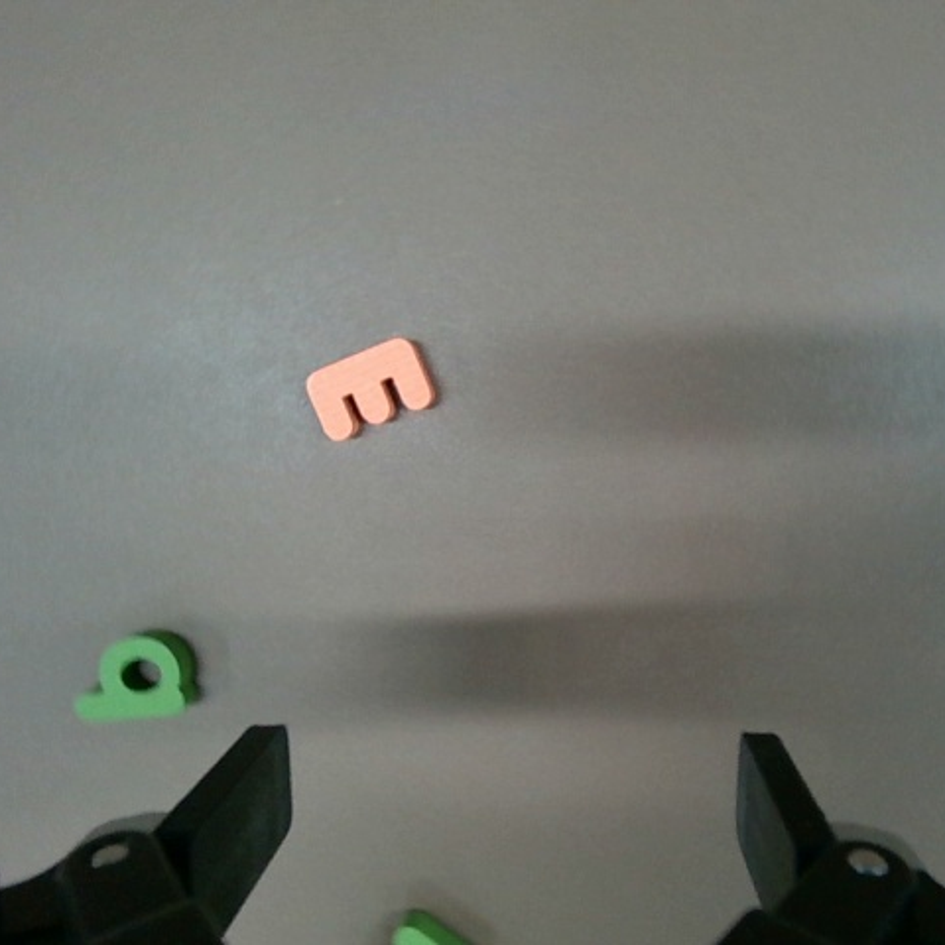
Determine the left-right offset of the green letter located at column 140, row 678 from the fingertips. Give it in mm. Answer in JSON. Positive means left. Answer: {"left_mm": 116}
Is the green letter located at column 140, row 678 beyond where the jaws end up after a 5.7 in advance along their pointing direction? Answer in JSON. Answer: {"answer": false}
